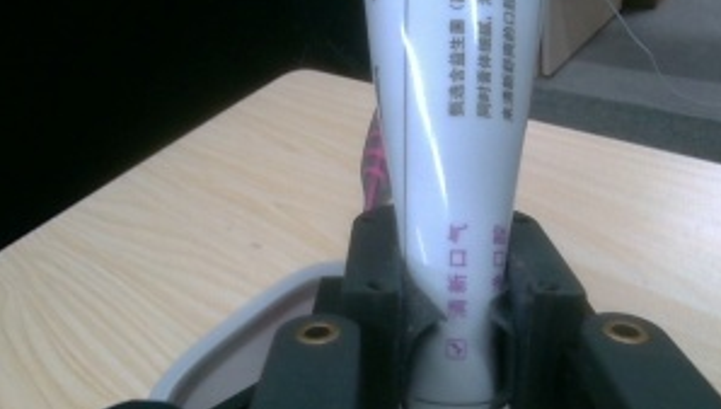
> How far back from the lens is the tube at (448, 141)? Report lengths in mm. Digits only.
79
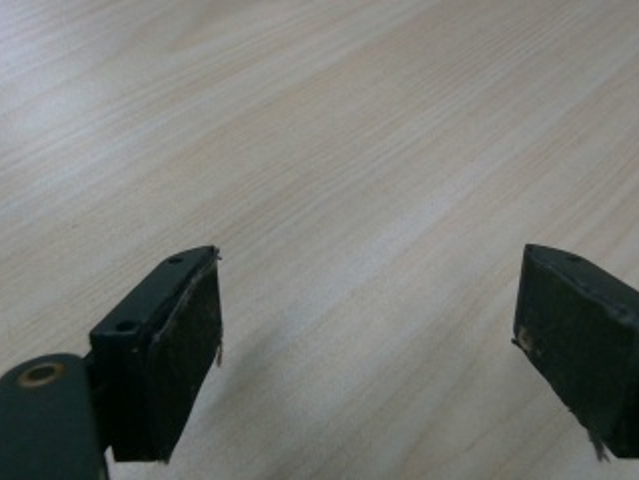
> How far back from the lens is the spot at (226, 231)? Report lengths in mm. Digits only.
138
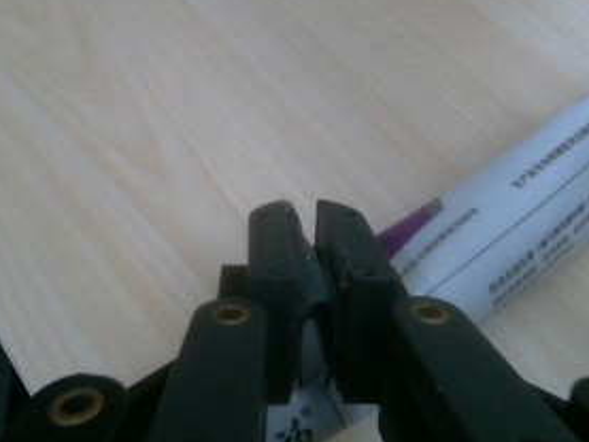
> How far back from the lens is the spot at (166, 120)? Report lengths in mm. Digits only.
148
